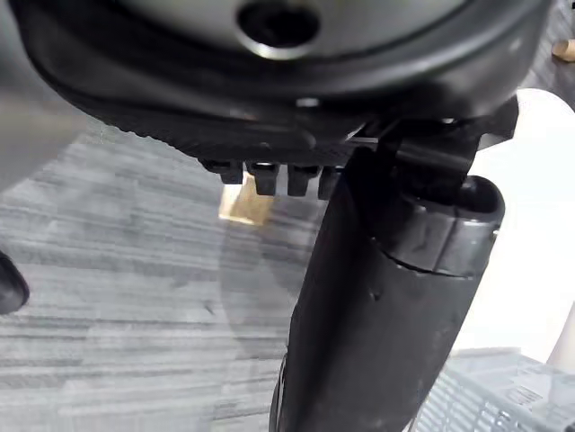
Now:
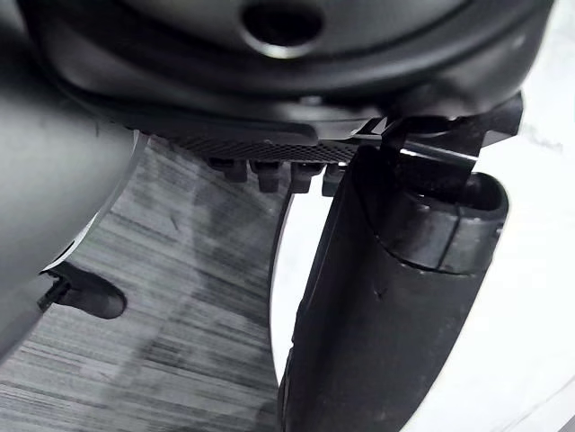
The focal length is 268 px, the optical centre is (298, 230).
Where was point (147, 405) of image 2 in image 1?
out of view
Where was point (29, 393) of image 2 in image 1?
out of view
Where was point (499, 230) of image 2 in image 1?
on the gripper
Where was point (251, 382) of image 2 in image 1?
hidden
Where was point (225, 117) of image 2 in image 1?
on the gripper
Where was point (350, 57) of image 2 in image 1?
on the gripper
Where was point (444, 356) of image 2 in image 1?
on the gripper
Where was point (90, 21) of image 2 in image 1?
on the gripper
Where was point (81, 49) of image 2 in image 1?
on the gripper
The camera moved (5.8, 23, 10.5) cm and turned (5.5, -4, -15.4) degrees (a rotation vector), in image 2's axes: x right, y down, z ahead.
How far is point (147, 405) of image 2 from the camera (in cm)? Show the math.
In image 1: out of view, so can't triangulate
Estimated depth ≈ 69.7 cm
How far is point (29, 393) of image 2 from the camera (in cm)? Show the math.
In image 1: out of view, so can't triangulate
Estimated depth ≈ 60.7 cm
